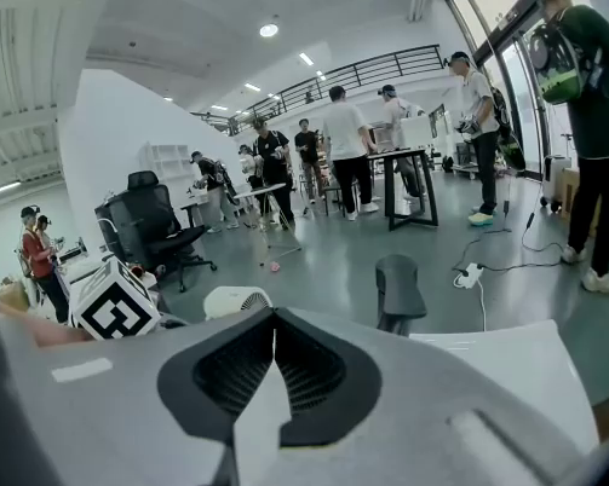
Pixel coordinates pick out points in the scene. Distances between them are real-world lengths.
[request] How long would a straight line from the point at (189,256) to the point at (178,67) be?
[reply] That's roughly 22.2 feet.
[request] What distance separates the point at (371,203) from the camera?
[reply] The depth is 7.7 feet.
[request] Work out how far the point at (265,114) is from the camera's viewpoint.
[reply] It's about 17.1 feet away.
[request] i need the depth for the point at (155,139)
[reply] Approximately 7.7 feet.
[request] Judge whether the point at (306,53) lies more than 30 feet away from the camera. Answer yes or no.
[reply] no
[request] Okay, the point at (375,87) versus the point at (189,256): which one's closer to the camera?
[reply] The point at (189,256) is nearer the lens.
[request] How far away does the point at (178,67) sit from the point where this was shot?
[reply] Close to 11.4 feet.
